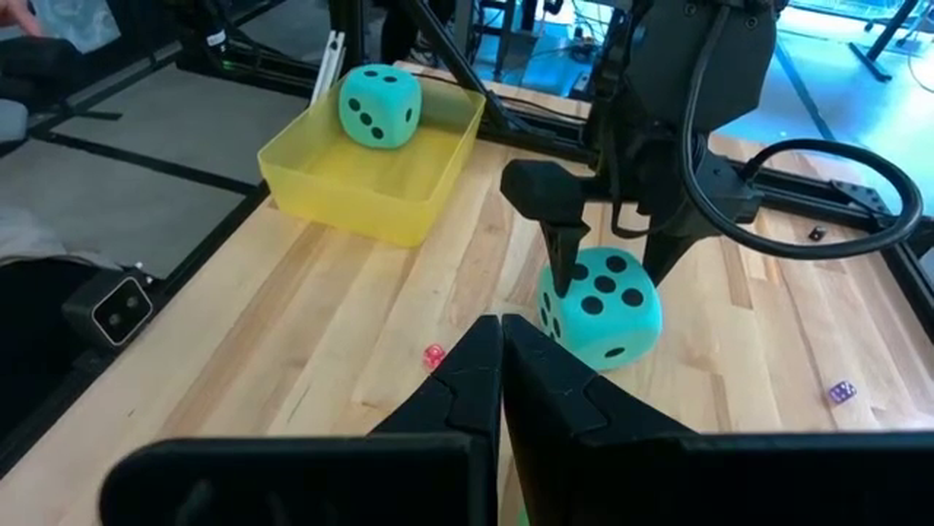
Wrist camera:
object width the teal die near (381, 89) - 10.2 cm.
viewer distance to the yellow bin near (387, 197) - 45.3 cm.
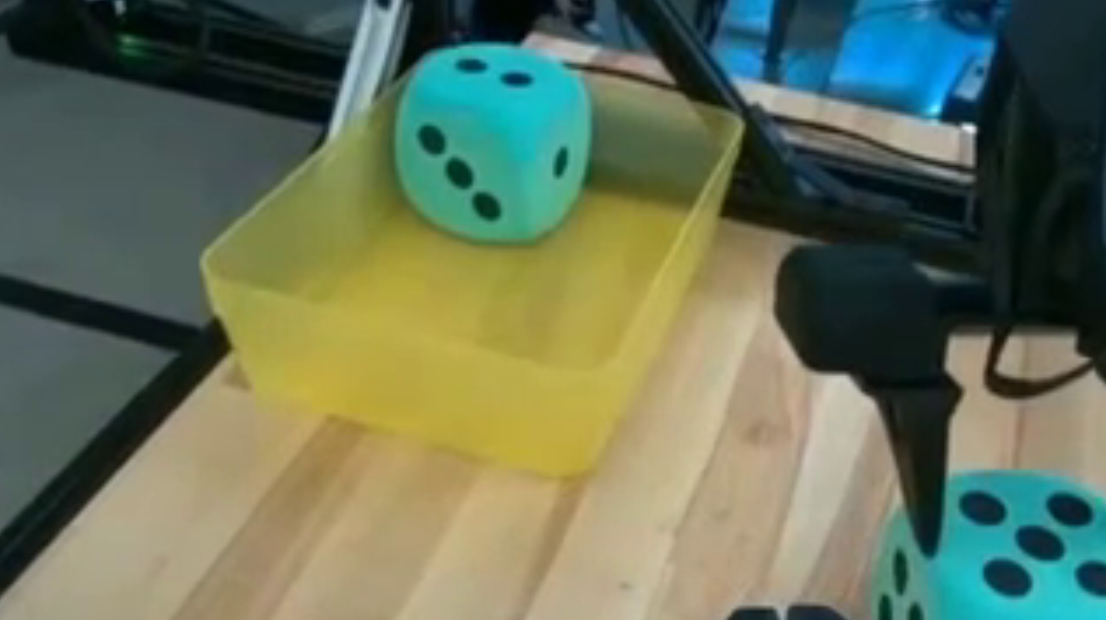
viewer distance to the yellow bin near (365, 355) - 47.8 cm.
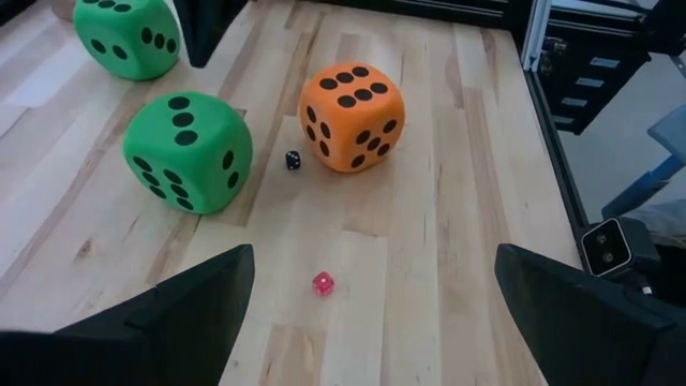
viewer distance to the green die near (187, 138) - 26.3 cm.
